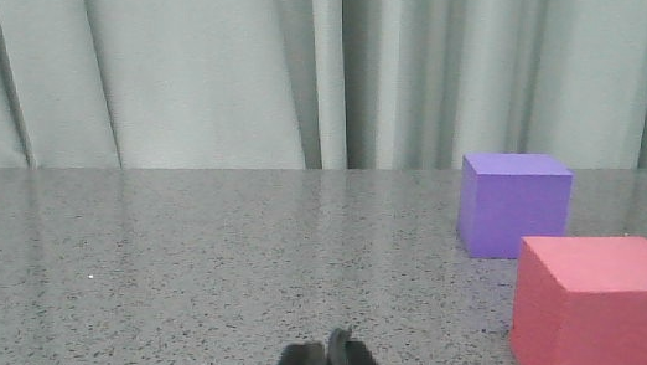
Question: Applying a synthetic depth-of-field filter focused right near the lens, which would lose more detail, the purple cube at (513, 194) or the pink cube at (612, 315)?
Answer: the purple cube

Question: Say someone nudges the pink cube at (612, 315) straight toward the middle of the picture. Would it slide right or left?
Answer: left

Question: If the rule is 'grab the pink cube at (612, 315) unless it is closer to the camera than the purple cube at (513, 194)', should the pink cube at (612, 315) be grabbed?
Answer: no

